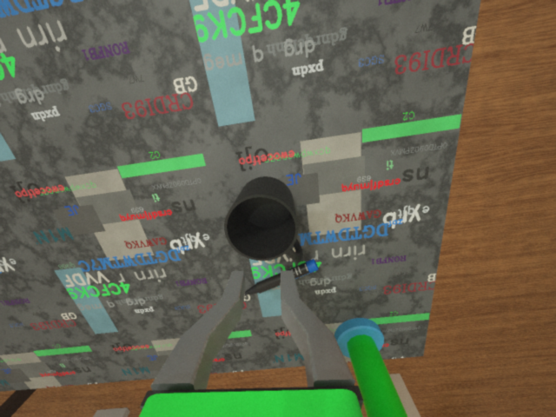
The lateral correction needed for the marker is to the right.
Taken left-right from the claw, point (384, 37) is located 5.4 in right.
Point (134, 178) lies to the gripper's left.
Measured against the claw, point (237, 143) lies left.
Distance from the claw tips to the mug is estimated at 6.3 in.
